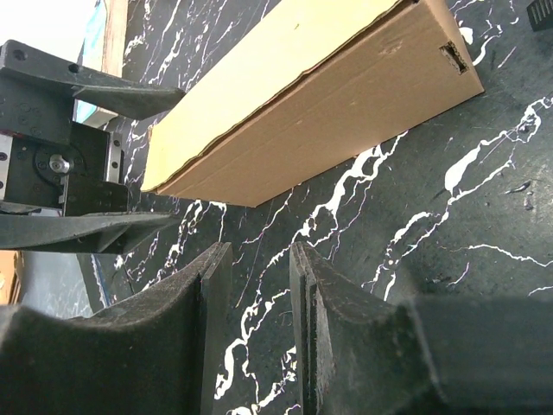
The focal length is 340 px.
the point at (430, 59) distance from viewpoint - 5.7 in.
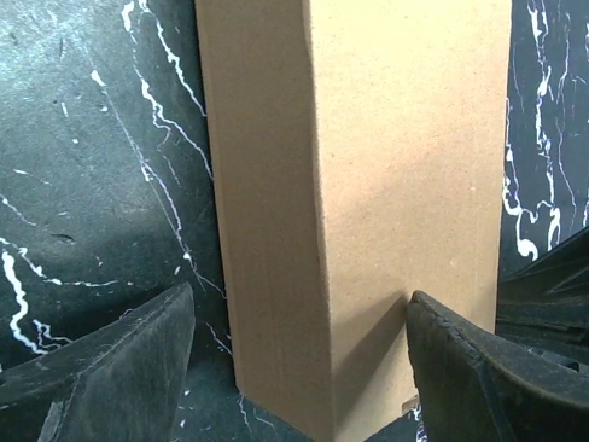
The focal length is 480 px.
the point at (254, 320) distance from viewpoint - 6.0 in.
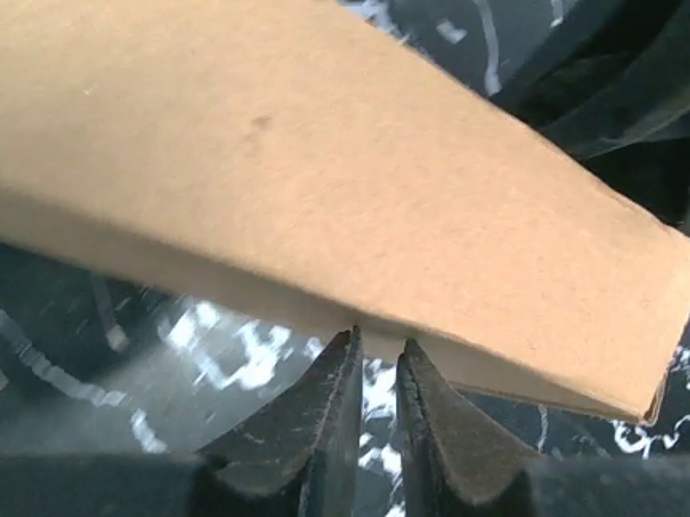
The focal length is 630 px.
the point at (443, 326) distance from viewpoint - 5.4 in.
